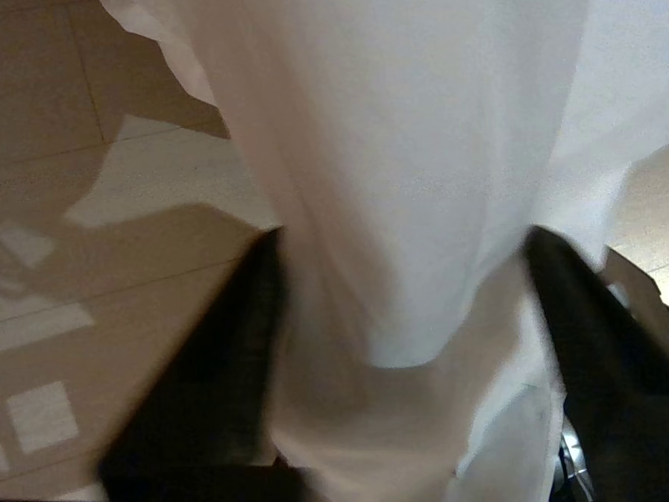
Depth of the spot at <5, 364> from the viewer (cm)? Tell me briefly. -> 62.2 cm, roughly.
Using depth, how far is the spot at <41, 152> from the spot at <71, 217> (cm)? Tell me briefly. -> Around 9.0 cm.
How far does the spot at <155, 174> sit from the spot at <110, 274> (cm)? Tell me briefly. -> 14.3 cm
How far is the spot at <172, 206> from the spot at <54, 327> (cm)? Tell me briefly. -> Roughly 21.1 cm.
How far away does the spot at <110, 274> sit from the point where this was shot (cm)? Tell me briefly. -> It's 64.7 cm away.
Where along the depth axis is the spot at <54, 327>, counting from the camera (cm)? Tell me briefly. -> Estimated at 63.3 cm.
